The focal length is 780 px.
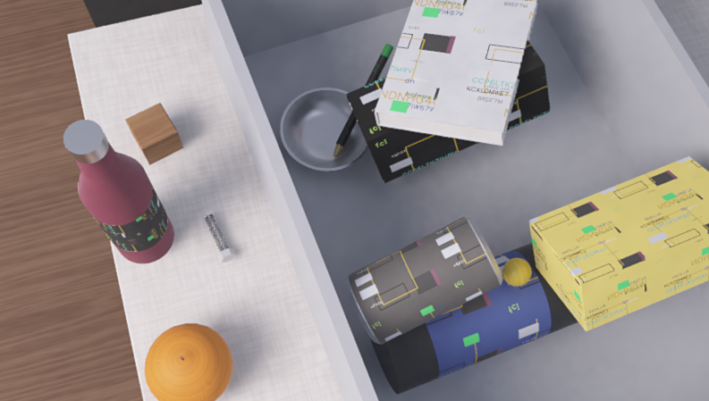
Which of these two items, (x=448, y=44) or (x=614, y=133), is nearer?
(x=448, y=44)

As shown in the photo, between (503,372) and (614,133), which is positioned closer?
(503,372)

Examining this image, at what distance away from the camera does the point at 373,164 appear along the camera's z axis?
854 mm

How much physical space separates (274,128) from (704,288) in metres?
0.486

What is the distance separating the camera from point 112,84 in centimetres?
88.1

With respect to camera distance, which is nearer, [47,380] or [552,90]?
[552,90]

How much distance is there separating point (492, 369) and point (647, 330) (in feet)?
0.552

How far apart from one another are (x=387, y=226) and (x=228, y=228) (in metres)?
0.168

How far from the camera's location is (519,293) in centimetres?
71.5

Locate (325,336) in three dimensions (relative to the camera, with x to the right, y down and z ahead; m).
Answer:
(-0.026, 0.125, 0.716)

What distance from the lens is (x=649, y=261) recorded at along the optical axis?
0.629 meters

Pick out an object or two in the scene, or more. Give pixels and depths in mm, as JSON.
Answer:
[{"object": "ball", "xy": [517, 271], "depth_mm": 698}, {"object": "box", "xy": [638, 241], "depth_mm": 639}, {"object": "bowl", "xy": [321, 129], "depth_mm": 863}, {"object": "bottle", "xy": [119, 195], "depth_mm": 662}]

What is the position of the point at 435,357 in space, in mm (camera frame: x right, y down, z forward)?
(73, 141, 701)

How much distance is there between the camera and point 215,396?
2.345ft

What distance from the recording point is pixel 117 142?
85.4cm

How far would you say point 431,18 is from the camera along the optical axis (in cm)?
76.9

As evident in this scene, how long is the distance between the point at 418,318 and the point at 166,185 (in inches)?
13.24

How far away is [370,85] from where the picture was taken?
30.92 inches
